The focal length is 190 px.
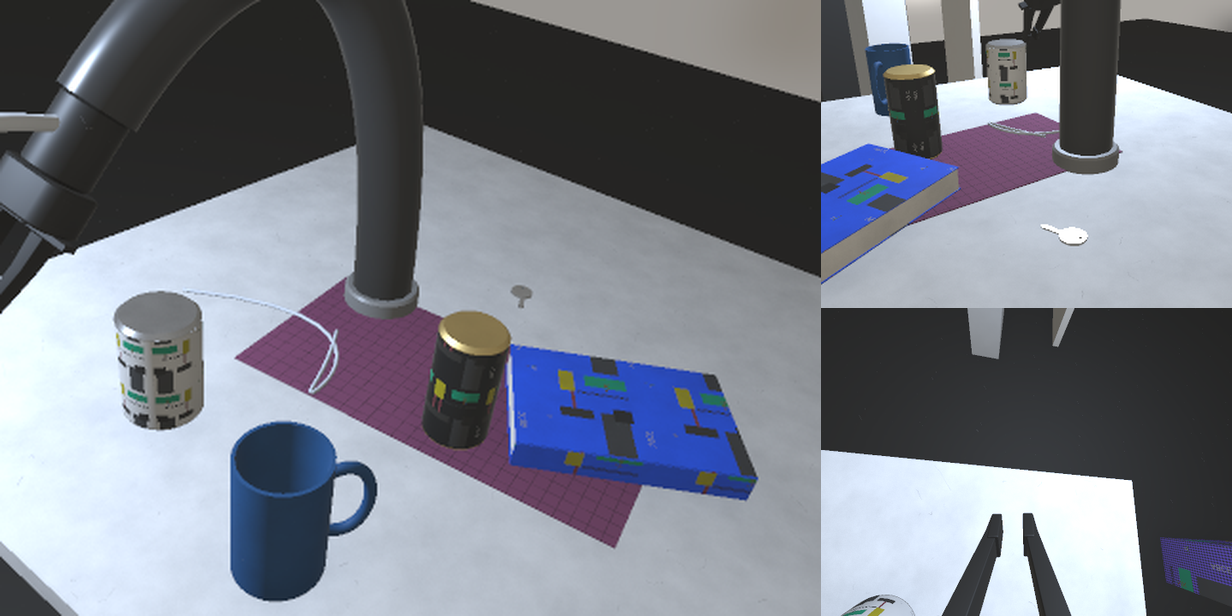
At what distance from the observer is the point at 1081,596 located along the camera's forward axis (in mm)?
225

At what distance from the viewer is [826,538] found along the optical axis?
18.8 cm

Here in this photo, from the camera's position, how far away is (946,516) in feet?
0.712

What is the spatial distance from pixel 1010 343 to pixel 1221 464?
4.901 ft

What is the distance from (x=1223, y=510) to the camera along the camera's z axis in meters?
1.110

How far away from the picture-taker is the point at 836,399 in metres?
0.837

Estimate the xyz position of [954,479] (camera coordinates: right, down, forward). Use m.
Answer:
(-0.092, 0.022, 0.230)

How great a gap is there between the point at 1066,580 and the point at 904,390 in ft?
3.547

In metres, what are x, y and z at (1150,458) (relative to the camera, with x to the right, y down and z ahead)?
(0.706, -0.022, 1.106)

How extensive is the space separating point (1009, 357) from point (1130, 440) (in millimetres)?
862

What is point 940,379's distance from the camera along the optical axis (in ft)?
3.184

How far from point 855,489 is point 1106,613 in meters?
0.327

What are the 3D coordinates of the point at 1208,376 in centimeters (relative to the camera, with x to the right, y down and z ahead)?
(130.6, -61.7, 140.3)

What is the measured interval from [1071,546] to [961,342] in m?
1.221

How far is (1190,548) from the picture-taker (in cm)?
83.6

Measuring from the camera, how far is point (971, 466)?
0.783ft

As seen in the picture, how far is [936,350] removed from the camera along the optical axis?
1011 mm
